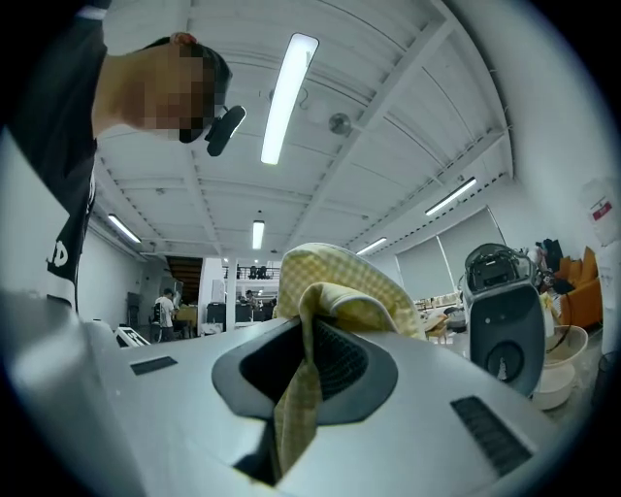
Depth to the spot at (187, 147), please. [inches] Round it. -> 49 inches or so.
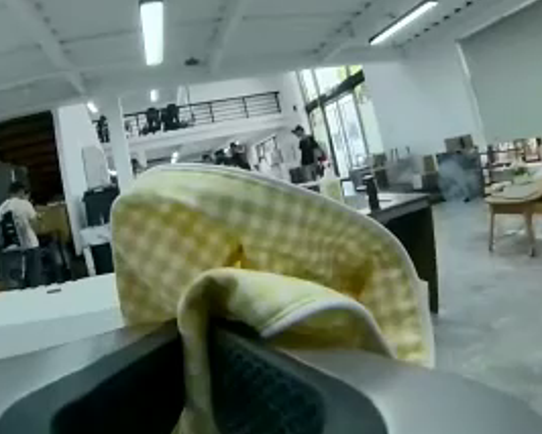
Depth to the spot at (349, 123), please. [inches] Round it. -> 208 inches or so.
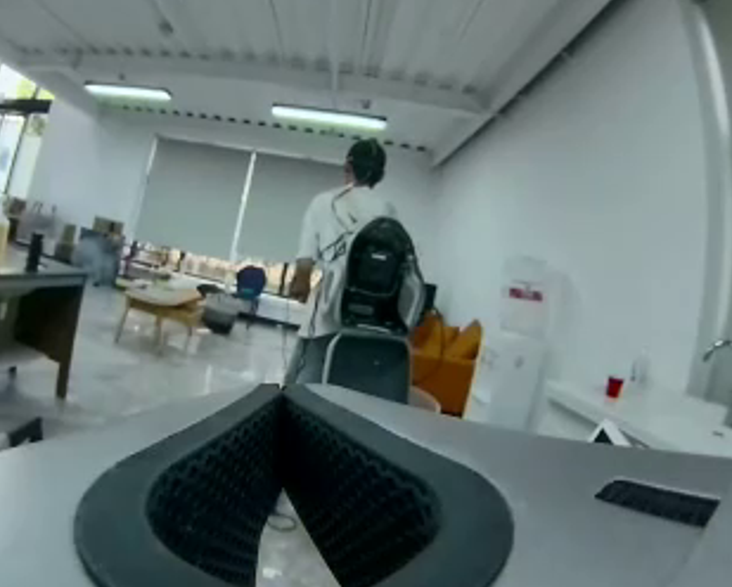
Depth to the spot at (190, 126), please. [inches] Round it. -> 154 inches or so.
